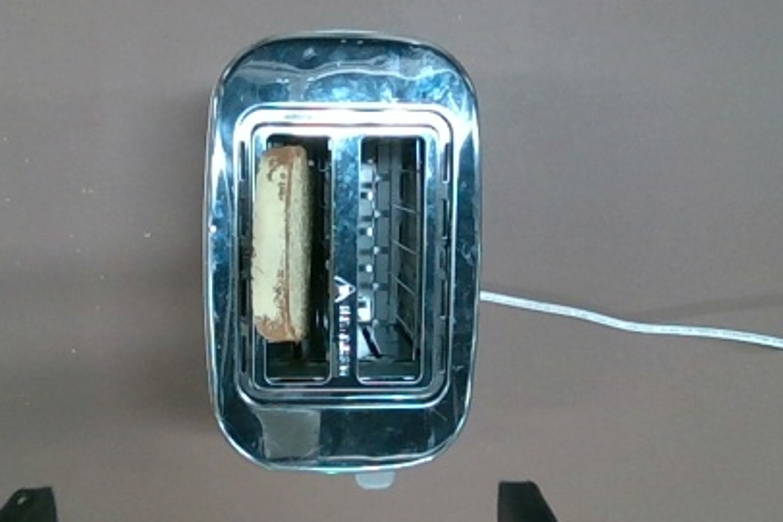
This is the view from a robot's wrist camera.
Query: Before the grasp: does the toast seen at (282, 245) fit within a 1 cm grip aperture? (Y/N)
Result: N.
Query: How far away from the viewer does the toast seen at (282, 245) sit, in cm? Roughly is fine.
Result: 40
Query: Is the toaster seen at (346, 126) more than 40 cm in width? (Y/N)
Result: N.
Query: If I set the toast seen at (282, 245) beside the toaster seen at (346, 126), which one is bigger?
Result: toaster
